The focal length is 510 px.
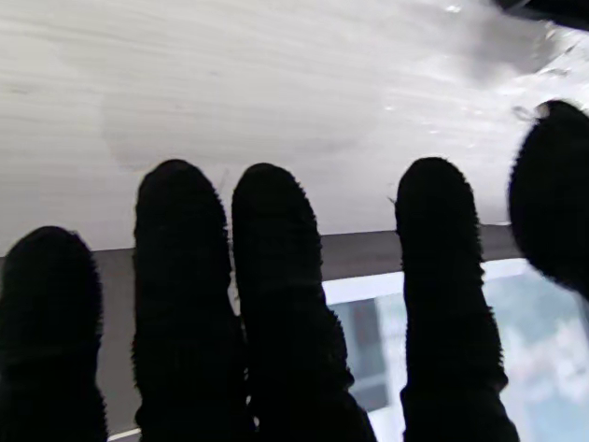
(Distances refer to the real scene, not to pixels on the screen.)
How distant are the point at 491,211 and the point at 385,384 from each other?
242 millimetres

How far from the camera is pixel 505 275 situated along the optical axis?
739mm

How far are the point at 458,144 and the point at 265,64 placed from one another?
6.79 inches

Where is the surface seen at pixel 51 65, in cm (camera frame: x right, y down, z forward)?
(-7.1, -4.6, 15.4)

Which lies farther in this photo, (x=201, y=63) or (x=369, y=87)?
(x=369, y=87)

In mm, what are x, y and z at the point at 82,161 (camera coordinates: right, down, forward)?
(-92, -27, 232)

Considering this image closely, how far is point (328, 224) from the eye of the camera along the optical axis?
1.649 feet

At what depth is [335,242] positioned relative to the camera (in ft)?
1.913

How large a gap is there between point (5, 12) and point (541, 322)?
0.805 metres

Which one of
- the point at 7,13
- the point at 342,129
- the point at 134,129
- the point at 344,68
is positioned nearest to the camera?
the point at 7,13

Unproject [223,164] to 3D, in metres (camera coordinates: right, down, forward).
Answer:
(-0.036, -0.030, 0.271)

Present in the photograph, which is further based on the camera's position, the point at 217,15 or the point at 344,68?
the point at 344,68

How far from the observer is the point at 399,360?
0.603m

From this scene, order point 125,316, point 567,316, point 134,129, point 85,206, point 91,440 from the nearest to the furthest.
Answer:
point 91,440, point 134,129, point 85,206, point 125,316, point 567,316

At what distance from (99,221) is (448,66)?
9.59 inches

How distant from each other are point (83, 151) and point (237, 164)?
0.258 feet

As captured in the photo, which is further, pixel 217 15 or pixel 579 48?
pixel 579 48

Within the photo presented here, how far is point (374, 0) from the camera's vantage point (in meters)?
0.145

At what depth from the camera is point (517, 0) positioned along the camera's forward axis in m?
0.138

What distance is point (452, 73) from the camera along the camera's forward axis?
0.203 metres

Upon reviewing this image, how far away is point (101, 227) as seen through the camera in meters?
0.359

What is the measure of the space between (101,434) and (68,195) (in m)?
0.206

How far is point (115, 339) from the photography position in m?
0.434
